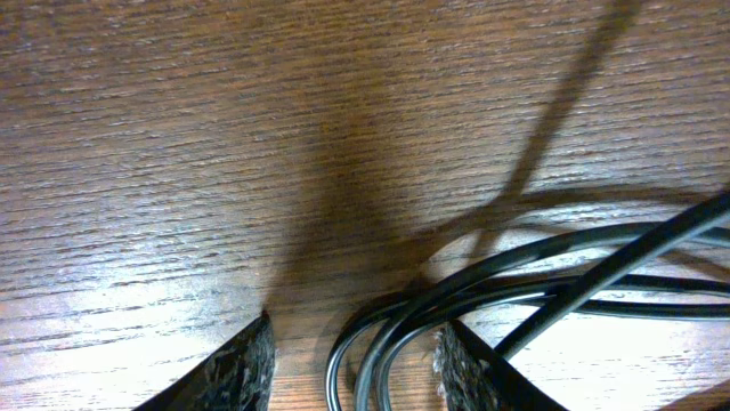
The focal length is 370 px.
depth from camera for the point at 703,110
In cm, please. ~7.4 centimetres.
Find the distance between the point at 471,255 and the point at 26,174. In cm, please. ~9.9 centimetres.
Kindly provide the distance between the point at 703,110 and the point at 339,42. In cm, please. ~7.4 centimetres.
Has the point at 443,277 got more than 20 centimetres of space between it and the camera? Nope.
